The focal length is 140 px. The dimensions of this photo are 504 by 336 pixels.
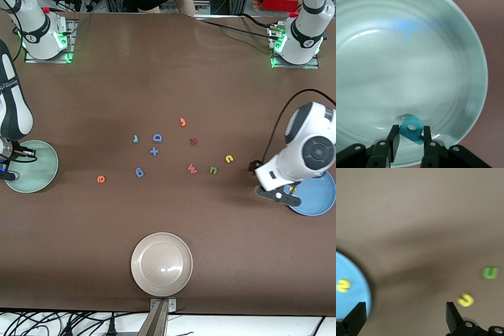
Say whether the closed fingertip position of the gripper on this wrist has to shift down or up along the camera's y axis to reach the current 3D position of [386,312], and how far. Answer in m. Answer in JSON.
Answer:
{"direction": "down", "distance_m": 0.064}

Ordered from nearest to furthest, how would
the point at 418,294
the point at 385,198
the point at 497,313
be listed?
the point at 385,198
the point at 418,294
the point at 497,313

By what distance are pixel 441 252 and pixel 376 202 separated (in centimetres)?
15.0

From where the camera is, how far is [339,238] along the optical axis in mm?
241

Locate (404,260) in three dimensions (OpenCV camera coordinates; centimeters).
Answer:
(-2.9, 1.7, 26.0)

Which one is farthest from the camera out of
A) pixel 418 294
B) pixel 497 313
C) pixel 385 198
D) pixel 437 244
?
pixel 497 313

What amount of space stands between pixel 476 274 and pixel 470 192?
0.157 meters

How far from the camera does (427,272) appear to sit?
26.9cm

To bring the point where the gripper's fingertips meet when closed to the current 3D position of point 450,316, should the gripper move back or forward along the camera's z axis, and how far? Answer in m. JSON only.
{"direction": "back", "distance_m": 0.031}

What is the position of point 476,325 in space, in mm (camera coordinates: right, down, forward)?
(44, 57, 106)

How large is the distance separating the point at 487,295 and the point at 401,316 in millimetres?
188

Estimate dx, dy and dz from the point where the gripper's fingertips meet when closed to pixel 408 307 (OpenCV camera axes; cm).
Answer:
(-0.8, 5.3, 11.9)

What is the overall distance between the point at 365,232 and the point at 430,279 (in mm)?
153

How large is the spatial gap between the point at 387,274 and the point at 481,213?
0.211 m

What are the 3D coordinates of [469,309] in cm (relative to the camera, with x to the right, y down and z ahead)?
(10.7, 12.4, 29.5)

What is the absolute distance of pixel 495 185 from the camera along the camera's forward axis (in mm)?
243

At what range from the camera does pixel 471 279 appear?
0.279 meters

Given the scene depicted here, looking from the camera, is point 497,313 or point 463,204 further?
point 497,313

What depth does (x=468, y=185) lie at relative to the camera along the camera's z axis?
0.784 feet

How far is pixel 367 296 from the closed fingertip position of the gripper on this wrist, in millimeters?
118

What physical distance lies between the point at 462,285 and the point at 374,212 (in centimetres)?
22.2

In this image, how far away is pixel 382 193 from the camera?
0.757 ft

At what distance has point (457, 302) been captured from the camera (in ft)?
0.948

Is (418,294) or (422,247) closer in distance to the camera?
(422,247)

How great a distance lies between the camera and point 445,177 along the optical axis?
9.18 inches

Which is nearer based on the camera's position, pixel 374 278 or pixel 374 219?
pixel 374 219

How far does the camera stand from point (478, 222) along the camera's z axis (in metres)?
0.255
